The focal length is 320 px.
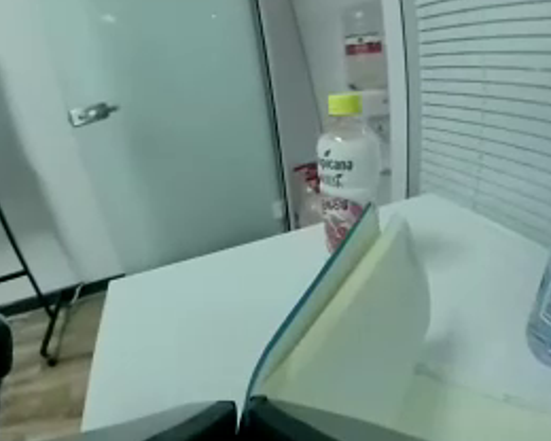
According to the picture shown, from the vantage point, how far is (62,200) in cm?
150.0

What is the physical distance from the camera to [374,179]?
30.1 centimetres

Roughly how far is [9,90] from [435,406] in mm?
1913

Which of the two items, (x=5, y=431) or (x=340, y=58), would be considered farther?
(x=340, y=58)

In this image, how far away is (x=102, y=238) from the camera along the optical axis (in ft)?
5.413

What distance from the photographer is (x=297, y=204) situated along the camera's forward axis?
5.665ft

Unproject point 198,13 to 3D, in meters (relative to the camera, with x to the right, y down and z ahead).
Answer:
(-0.316, -0.895, 1.225)

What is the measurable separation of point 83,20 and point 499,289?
157.8 centimetres

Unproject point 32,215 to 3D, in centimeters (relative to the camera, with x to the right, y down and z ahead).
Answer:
(-131.3, -4.0, 146.1)

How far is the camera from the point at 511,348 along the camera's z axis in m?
0.254

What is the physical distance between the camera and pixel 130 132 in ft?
4.291

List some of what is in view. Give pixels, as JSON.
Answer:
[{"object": "cover", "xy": [314, 297]}]

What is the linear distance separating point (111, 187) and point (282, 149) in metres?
0.846

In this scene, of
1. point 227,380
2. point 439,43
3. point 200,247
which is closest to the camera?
point 227,380

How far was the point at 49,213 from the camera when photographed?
1.495 m

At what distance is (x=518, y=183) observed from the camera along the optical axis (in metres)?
0.440

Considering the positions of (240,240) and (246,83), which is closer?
(246,83)

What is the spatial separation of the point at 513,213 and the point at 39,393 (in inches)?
67.55
